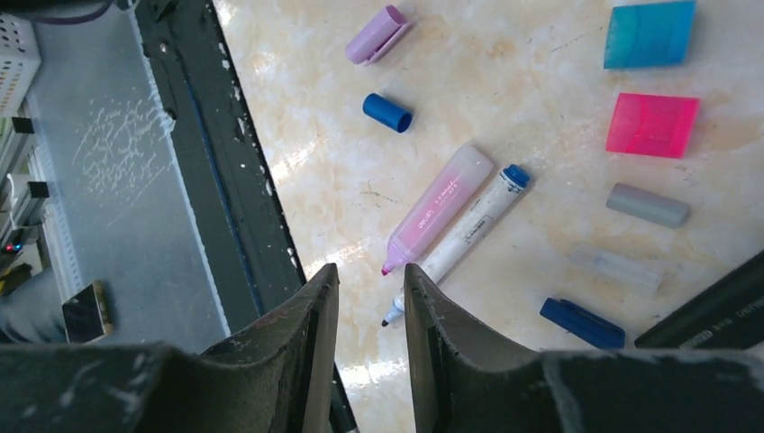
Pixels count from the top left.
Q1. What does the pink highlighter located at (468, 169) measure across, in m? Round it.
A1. 0.02

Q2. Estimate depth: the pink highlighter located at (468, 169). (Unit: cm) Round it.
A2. 22

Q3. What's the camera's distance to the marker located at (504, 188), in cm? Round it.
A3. 21

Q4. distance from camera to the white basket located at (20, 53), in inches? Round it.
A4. 23

